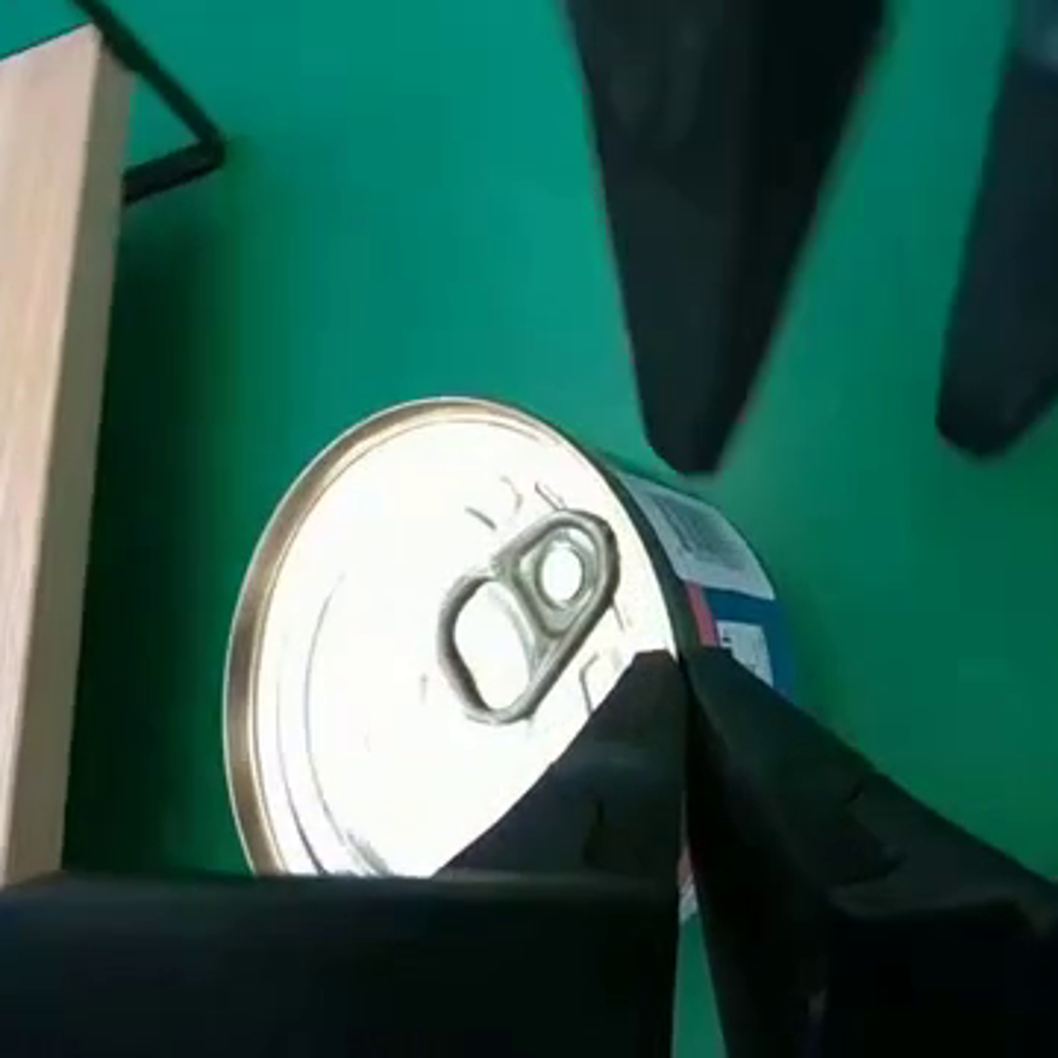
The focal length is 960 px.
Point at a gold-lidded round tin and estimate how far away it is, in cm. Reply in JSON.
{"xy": [468, 577], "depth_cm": 12.7}
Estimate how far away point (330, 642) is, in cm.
13.9
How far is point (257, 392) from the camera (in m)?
0.233
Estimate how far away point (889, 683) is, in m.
0.166
